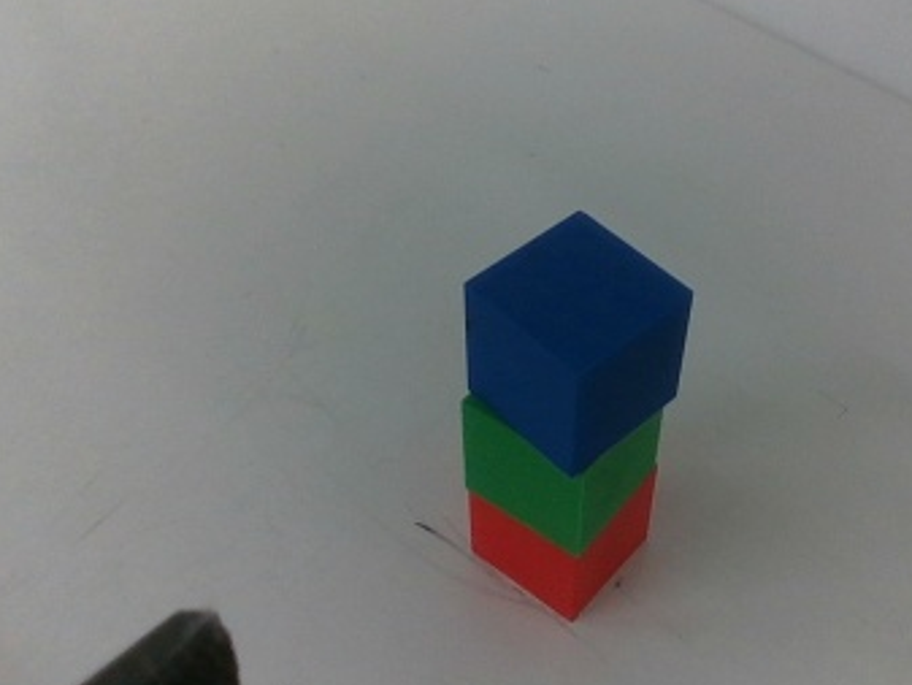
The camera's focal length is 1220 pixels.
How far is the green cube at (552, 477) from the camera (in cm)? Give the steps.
True size ~ 5.8 cm
Opposite edges: (468, 469), (637, 486)
Apparent size = sqrt((637 - 468)**2 + (486 - 469)**2) = 170 px
Distance = focal length * true size / apparent size = 1220 * 5.8 / 170 = 41.6 cm
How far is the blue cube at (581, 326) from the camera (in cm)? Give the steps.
True size ~ 6.6 cm
Opposite edges: (501, 418), (643, 258)
Apparent size = sqrt((643 - 501)**2 + (418 - 258)**2) = 214 px
Distance = focal length * true size / apparent size = 1220 * 6.6 / 214 = 37.6 cm
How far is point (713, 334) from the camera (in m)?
0.556
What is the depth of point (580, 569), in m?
0.426
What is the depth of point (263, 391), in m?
0.524
